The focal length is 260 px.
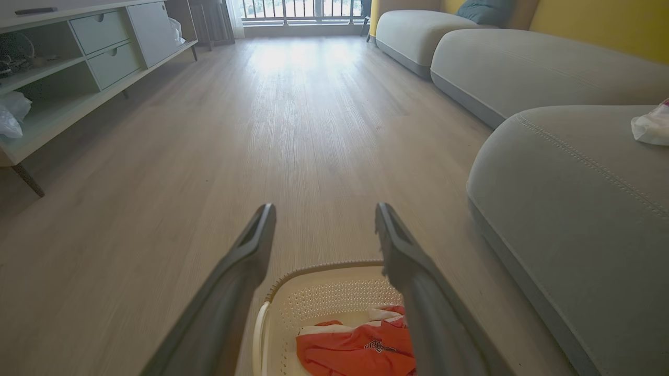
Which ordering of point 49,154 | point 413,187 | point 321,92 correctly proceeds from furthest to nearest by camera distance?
point 321,92 > point 49,154 > point 413,187

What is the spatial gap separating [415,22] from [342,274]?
1.970 metres

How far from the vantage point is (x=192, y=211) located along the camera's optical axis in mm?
794

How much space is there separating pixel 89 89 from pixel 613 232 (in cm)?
170.7

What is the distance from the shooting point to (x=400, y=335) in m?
0.441

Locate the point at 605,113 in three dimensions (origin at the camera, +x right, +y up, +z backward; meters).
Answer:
(0.535, 0.132, -0.476)

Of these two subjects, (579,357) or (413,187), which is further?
(413,187)

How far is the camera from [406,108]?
1415 millimetres

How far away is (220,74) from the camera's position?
194.8 centimetres

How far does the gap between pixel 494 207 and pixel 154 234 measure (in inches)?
35.01

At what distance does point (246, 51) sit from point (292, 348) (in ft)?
8.997

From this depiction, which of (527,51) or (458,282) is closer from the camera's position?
(458,282)

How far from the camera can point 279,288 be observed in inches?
16.49

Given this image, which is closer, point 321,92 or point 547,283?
point 547,283

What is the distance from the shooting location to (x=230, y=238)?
2.319 feet

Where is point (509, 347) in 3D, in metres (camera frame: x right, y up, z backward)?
(0.347, -0.329, -0.487)

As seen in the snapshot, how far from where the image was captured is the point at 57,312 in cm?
54.2

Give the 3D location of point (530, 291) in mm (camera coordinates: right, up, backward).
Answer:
(394, -221, -497)

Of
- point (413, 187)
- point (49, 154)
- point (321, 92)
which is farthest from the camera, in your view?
point (321, 92)

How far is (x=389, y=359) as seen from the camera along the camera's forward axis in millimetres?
426

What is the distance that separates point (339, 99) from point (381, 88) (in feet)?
1.105

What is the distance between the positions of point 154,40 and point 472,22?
1.989 metres

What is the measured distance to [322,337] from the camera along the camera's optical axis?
474 millimetres
